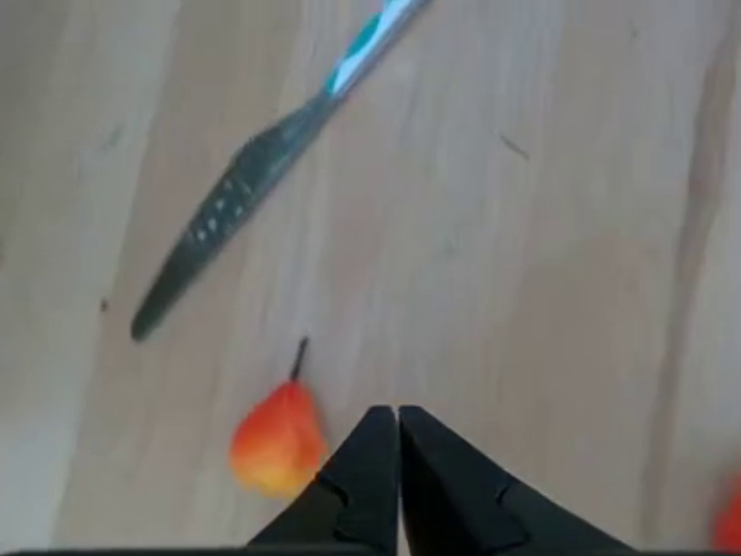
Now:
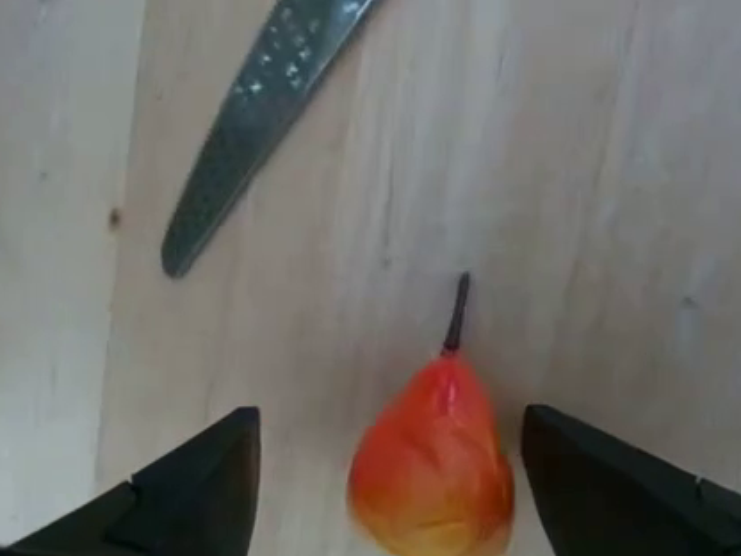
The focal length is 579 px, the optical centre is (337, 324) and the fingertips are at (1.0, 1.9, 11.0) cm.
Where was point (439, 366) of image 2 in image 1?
[286, 384]
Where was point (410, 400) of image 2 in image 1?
[268, 404]
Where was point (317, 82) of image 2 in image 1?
[230, 234]
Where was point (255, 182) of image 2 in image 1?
[192, 288]
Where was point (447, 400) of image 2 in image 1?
[287, 402]
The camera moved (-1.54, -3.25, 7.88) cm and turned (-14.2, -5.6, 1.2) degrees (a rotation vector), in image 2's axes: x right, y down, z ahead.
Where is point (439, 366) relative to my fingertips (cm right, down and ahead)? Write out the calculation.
Same point in image 1: (286, 384)
Lens distortion: small
Without the rotation = (286, 384) rotated by (14.2, 5.6, -1.2) degrees = (343, 240)
Shift in y = 240 - 366 = -126 px
Pixels from centre = 240 - 324 = -84 px
Depth = (focal length × move down - pixels from centre × move ahead) / shift = (579 × (-3.25) - (-84) × 7.88) / (-126) = (-1881.75 - (-661.92)) / (-126) = -1219.83 / (-126) = 9.7 cm
Right of the camera = (x - centre x) × depth / focal length = (439 - 337) × 9.7 / 579 = 1.7 cm
Down from the camera = (y - centre y) × depth / focal length = (366 - 324) × 9.7 / 579 = 0.7 cm
Offset = (right, down, depth) - fingertips = (1.7, 0.7, 9.7) - (1.0, 1.9, 11.0) = (0.7, -1.2, -1.3) cm
Would closing now pinch that exact spot? maybe
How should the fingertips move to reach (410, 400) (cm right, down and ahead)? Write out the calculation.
Same point in image 1: (268, 404)
Lens distortion: small
Without the rotation = (268, 404) rotated by (14.2, 5.6, -1.2) degrees = (326, 260)
Shift in y = 260 - 400 = -140 px
Pixels from centre = 260 - 324 = -64 px
Depth = (focal length × move down - pixels from centre × move ahead) / shift = (579 × (-3.25) - (-64) × 7.88) / (-140) = (-1881.75 - (-504.32)) / (-140) = -1377.43 / (-140) = 9.8 cm
Right of the camera = (x - centre x) × depth / focal length = (410 - 337) × 9.8 / 579 = 1.2 cm
Down from the camera = (y - centre y) × depth / focal length = (400 - 324) × 9.8 / 579 = 1.3 cm
Offset = (right, down, depth) - fingertips = (1.2, 1.3, 9.8) - (1.0, 1.9, 11.0) = (0.2, -0.6, -1.2) cm
Would closing now pinch that exact spot? yes
